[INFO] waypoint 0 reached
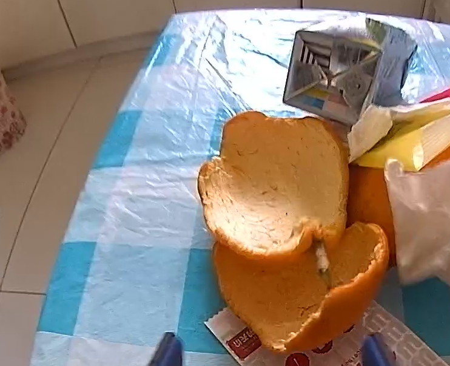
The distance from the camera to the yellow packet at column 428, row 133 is 140 millimetres.
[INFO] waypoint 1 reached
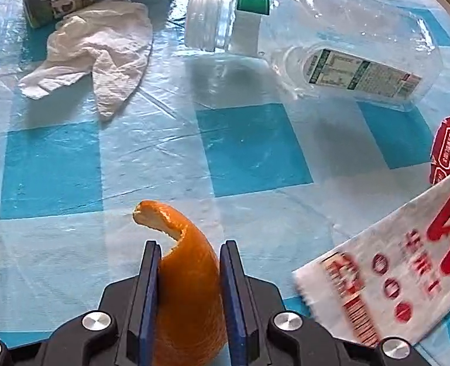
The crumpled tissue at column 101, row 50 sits 201 millimetres from the camera.
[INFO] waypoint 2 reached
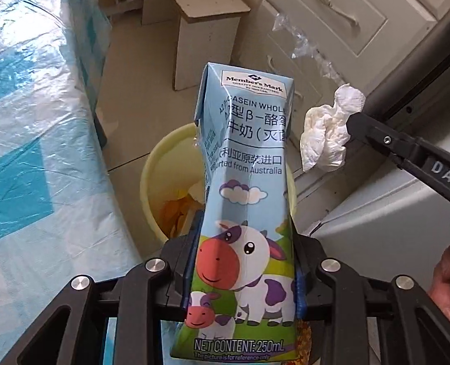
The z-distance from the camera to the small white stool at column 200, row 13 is 456 millimetres.
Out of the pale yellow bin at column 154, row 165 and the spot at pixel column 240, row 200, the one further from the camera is the pale yellow bin at column 154, row 165.
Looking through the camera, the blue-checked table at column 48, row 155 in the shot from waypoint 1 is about 176 millimetres away.
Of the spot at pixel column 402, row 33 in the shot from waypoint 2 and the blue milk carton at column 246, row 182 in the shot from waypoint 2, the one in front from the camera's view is the blue milk carton at column 246, row 182 in the shot from waypoint 2.
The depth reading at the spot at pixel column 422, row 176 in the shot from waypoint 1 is 207 millimetres.
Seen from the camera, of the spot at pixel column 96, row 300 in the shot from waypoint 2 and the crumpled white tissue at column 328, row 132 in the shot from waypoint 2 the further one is the crumpled white tissue at column 328, row 132 in the shot from waypoint 2.
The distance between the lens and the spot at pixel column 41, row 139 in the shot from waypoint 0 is 988 millimetres.
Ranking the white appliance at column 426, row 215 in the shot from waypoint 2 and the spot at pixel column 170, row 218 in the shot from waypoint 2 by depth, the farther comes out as the spot at pixel column 170, row 218 in the shot from waypoint 2.
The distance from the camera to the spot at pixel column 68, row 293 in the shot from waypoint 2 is 66 millimetres.
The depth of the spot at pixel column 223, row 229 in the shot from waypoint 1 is 174 millimetres.
